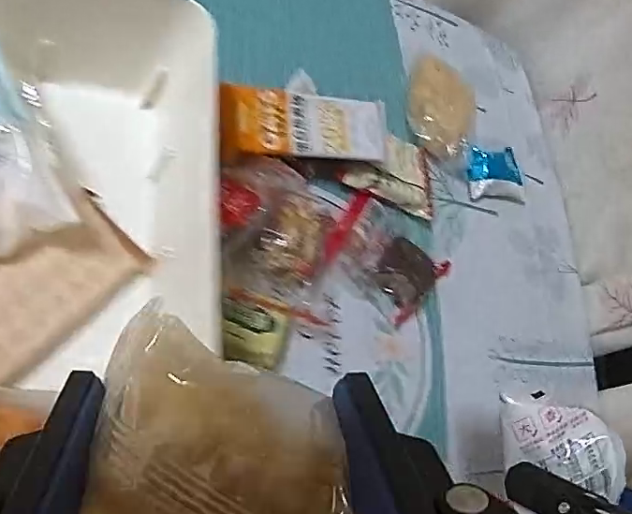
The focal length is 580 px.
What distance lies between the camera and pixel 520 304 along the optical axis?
0.47 meters

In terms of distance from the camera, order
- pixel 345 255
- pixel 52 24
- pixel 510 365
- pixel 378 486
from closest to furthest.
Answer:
pixel 378 486 → pixel 52 24 → pixel 345 255 → pixel 510 365

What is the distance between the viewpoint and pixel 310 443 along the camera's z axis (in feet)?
0.35

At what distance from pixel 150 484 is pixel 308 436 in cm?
3.1

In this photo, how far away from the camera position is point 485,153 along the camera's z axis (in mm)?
483

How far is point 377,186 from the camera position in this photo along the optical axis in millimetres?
406

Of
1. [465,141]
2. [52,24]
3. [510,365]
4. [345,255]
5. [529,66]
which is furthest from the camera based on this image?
[529,66]

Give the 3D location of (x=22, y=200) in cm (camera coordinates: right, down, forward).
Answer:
(-13.4, -2.6, 24.0)

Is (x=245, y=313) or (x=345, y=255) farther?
(x=345, y=255)

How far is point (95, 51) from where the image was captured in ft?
0.99

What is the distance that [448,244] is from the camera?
446mm

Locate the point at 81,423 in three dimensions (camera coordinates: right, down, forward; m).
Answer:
(-0.040, 0.029, 0.091)

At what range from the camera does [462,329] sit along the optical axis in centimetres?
42.1

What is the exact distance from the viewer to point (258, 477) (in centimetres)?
10.0

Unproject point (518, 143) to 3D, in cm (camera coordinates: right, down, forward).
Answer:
(21.1, -11.3, 56.4)

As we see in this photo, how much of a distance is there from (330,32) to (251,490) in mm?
445

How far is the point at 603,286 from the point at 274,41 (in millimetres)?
372

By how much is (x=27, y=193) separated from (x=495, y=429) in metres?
0.35

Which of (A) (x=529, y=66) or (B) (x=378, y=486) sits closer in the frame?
(B) (x=378, y=486)

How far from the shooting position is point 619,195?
0.50 m

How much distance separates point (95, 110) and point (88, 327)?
0.451 ft
